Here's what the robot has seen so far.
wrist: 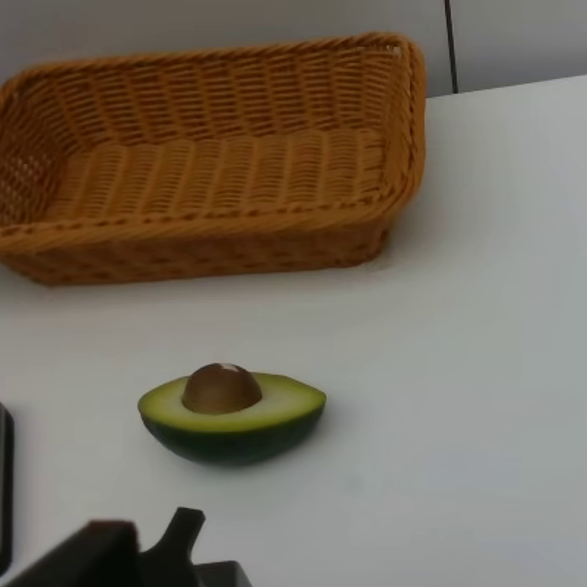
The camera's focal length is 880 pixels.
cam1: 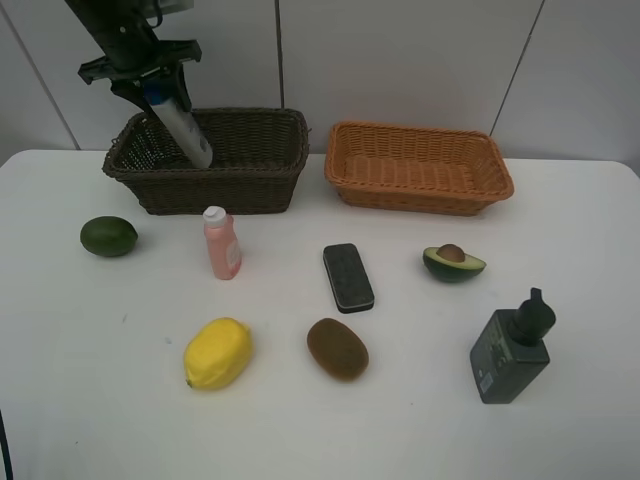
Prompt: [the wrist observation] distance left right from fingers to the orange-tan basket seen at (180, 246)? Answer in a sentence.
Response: Centering the tool tip on the orange-tan basket seen at (180, 246) calls for a sideways translation of 14.5 cm left.

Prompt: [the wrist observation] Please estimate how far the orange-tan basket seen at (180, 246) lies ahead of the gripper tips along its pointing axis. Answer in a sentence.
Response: For the fingertips to be even with the orange-tan basket seen at (180, 246), the arm must advance 39.7 cm.

